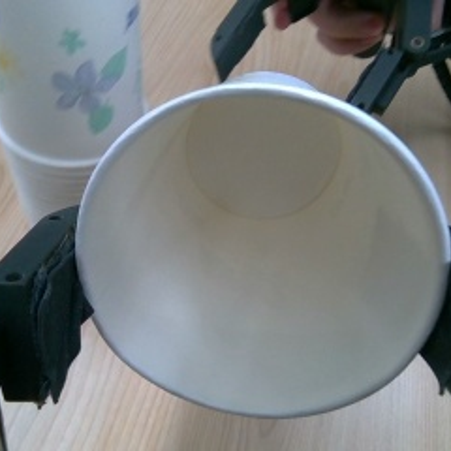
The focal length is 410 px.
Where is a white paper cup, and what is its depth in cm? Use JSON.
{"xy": [264, 245], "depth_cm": 14.1}
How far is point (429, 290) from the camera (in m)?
0.079
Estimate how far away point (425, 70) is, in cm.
42.8
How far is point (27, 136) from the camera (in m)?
0.171
